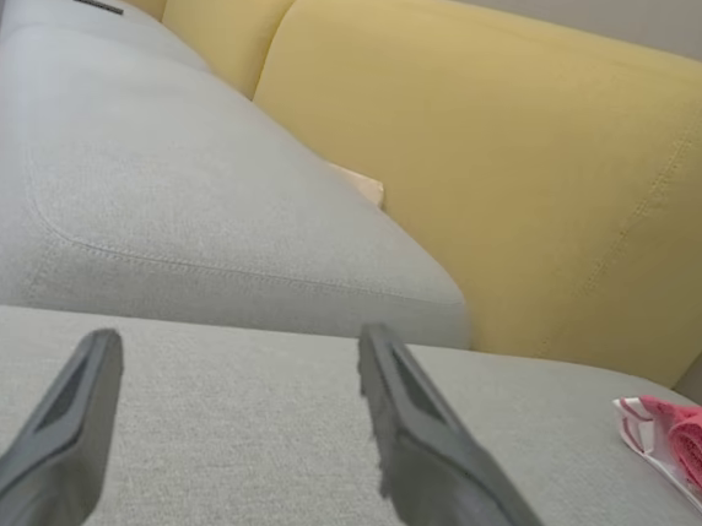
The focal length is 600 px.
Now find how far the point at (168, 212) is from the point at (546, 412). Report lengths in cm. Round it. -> Around 38 cm, point to point.
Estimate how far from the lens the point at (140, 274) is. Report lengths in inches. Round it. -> That's 20 in.
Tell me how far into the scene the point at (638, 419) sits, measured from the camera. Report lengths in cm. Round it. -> Its depth is about 46 cm.
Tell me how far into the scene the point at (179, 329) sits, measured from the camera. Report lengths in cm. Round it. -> Looks like 38 cm.
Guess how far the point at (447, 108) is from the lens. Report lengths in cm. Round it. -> It's 97 cm away.
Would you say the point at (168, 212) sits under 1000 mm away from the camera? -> Yes
